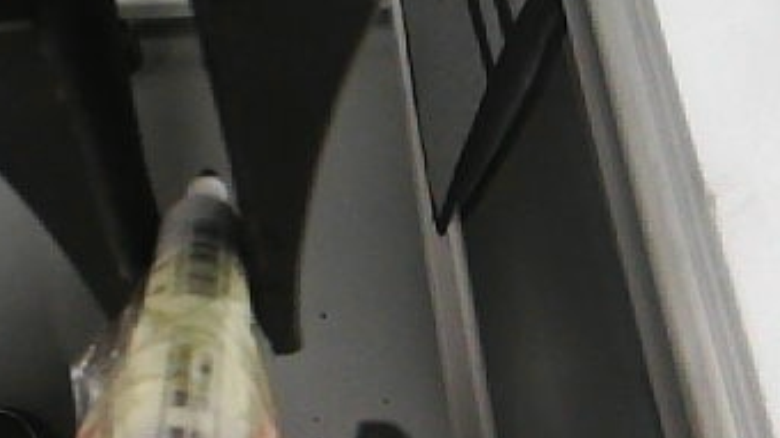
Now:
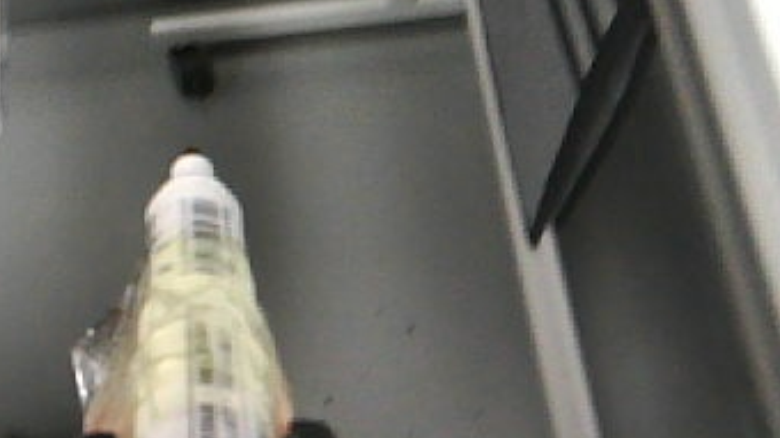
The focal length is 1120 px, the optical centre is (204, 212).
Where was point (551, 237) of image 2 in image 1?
[458, 224]
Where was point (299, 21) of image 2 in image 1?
hidden
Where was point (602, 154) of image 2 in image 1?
[509, 141]
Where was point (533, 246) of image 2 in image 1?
[440, 231]
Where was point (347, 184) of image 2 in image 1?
hidden
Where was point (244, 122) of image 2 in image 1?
[169, 102]
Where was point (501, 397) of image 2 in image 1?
[403, 387]
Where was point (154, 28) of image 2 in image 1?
hidden
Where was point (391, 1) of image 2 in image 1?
out of view
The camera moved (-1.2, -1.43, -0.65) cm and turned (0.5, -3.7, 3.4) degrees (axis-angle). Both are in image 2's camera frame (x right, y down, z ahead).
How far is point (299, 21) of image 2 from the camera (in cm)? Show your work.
In image 1: hidden, so can't triangulate
Estimated depth ≈ 128.8 cm
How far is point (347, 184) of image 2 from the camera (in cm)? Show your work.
In image 1: hidden, so can't triangulate
Estimated depth ≈ 124.3 cm
